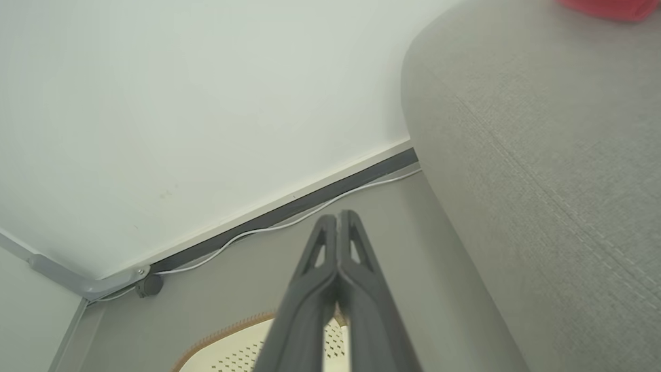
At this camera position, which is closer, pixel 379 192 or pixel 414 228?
pixel 414 228

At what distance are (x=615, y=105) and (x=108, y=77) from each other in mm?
715

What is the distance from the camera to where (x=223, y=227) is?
855 millimetres

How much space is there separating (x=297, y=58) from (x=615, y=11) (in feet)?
1.584

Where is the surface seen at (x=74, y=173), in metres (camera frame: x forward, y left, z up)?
(0.716, 0.553, 0.026)

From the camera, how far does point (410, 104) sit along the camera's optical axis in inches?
18.25

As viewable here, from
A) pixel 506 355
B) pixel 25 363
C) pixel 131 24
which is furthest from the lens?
pixel 25 363

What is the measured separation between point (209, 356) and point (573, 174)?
1.686 feet

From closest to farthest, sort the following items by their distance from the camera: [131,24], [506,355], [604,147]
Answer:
[604,147] → [506,355] → [131,24]

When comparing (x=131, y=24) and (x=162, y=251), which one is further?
(x=162, y=251)

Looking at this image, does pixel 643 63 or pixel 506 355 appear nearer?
pixel 643 63

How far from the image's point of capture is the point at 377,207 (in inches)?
29.45

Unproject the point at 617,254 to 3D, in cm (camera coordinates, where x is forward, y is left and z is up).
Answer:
(16.8, -14.9, -3.6)

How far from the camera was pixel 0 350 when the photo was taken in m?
0.670

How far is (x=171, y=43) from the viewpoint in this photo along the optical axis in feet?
1.898

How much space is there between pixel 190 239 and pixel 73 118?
0.378 metres

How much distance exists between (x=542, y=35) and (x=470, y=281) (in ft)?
1.245

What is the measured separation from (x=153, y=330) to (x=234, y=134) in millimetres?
512

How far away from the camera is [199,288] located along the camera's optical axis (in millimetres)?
819

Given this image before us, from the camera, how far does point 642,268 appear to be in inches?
6.19

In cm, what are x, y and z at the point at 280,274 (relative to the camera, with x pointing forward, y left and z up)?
(73.3, 11.0, -19.4)

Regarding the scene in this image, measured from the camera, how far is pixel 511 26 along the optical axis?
0.323m

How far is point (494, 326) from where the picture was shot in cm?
47.1
